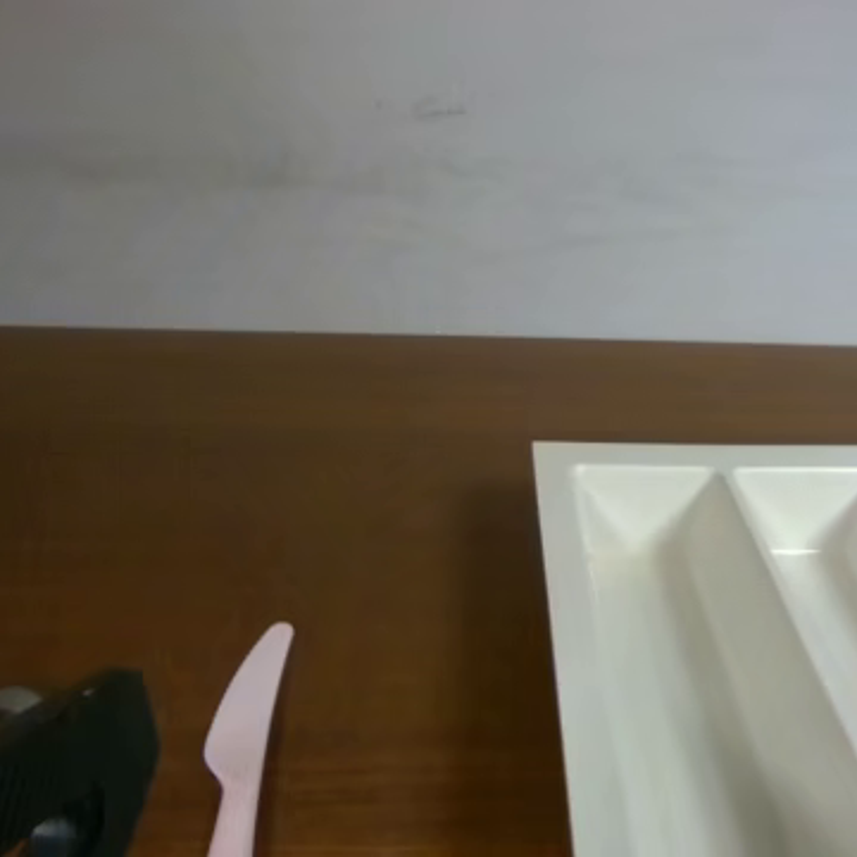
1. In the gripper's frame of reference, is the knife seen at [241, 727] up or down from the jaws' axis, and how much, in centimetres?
Down 15.1cm.
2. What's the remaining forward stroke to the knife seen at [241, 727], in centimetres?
13.5cm.
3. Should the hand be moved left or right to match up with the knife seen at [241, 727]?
Left.
